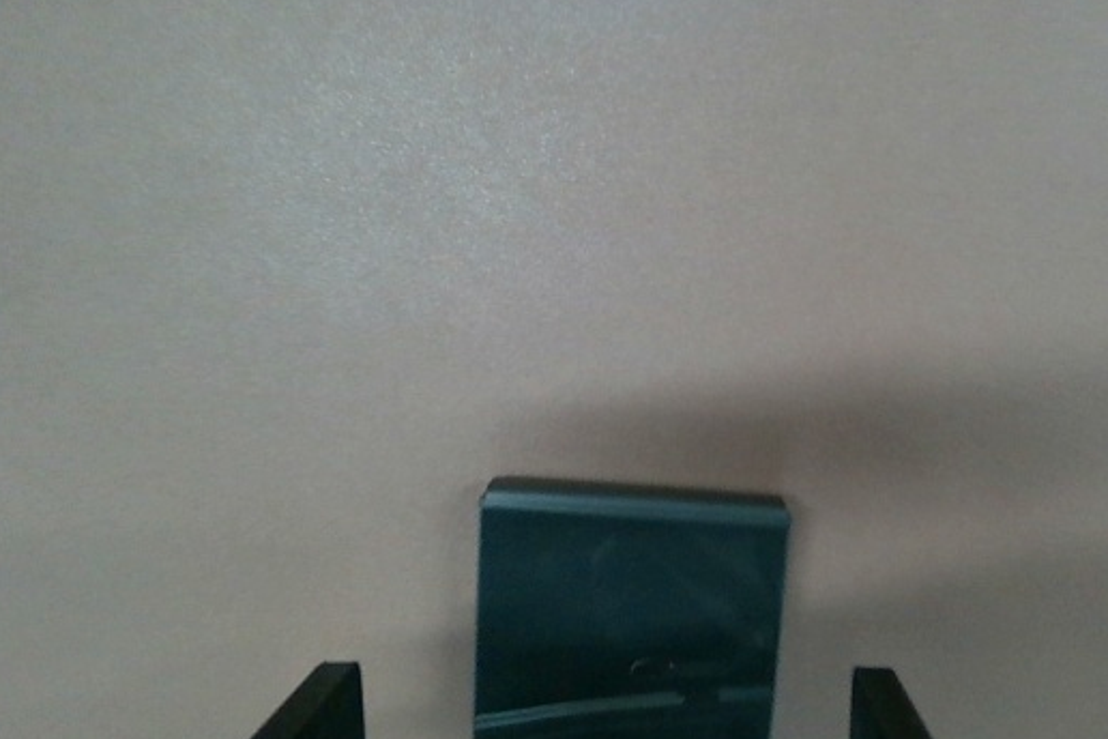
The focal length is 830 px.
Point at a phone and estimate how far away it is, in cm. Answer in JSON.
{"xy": [630, 654], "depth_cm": 19.4}
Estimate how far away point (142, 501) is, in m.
0.21
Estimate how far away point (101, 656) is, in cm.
21.1
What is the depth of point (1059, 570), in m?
0.21
